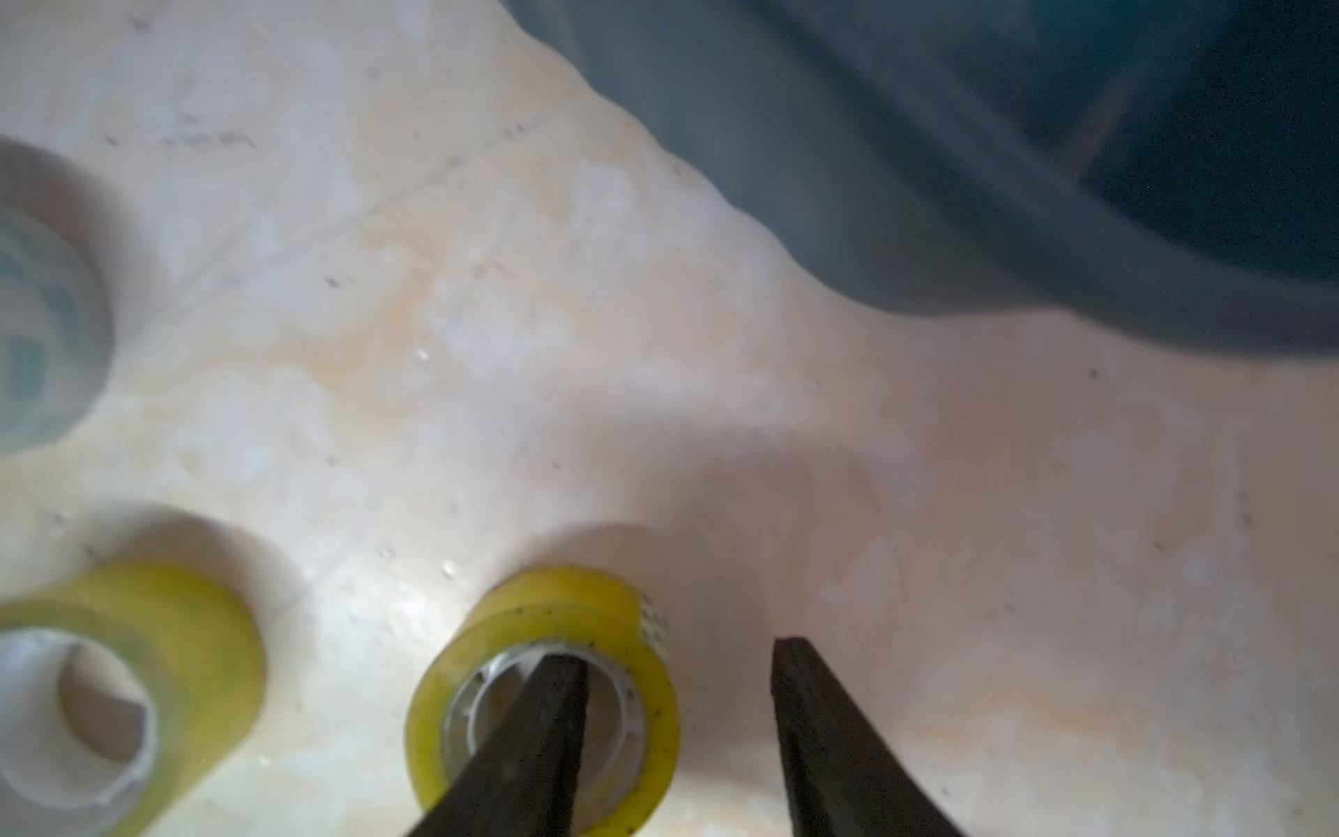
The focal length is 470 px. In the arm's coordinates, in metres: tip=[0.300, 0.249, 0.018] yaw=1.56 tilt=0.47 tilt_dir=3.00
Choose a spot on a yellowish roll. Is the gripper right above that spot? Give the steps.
Yellowish roll: pixel (579, 612)
Spot straight below the gripper: (672, 682)
Error right in the image ≈ -0.017 m
Error up in the image ≈ 0.017 m
Image right, in the arm's axes = (cos(yaw), sin(yaw)) = (cos(1.56), sin(1.56)) = (0.011, 1.000)
Image up, in the arm's axes = (-sin(yaw), cos(yaw)) = (-1.000, 0.011)
Move = error right * image right + error up * image up = -0.017 * (0.011, 1.000) + 0.017 * (-1.000, 0.011) = (-0.017, -0.017) m
Target = tip + move = (0.300, 0.249) + (-0.017, -0.017) = (0.283, 0.232) m
Distance to move = sqrt((-0.017)^2 + (-0.017)^2) = 0.024 m
Lined up (within 0.02 m)? 0.024 >= 0.02, so no
